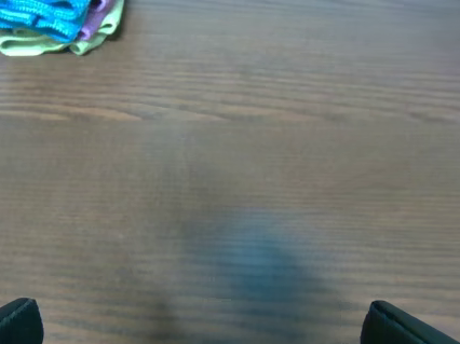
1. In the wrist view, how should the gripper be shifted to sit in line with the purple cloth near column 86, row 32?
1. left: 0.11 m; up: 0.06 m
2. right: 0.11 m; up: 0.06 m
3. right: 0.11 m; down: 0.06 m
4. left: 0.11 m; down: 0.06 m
1.
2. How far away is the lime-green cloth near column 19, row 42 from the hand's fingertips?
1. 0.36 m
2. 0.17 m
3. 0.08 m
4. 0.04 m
1.
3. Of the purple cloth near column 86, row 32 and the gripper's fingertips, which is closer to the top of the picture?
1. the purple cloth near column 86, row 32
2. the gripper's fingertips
1.
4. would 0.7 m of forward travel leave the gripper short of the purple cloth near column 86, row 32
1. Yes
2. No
2.
